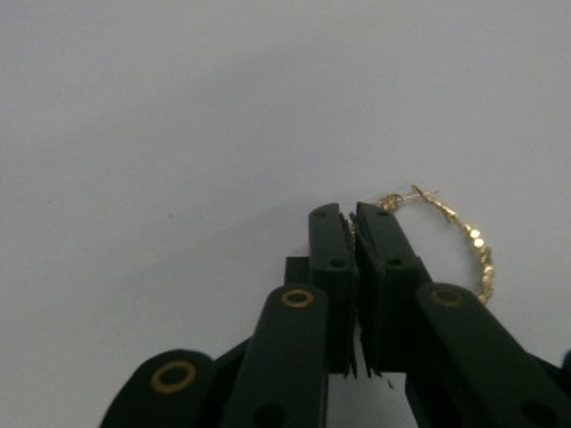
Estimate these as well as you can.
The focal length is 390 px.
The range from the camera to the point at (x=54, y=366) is 11 cm.
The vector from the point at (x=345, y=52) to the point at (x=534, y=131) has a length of 7 cm.
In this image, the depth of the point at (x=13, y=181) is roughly 13 cm.
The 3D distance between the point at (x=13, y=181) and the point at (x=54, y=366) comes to 6 cm.
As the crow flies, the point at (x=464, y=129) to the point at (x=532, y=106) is 3 cm.
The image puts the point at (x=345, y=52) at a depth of 14 cm.
